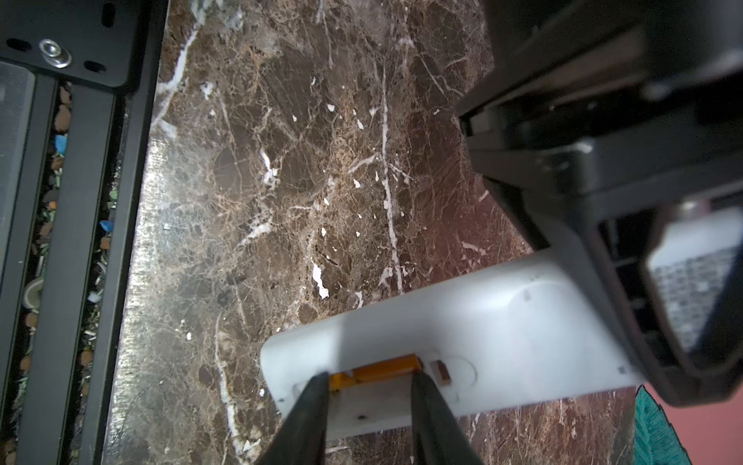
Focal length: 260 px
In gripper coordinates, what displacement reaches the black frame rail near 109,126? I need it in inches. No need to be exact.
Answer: left 7 in, then up 3 in, then forward 5 in
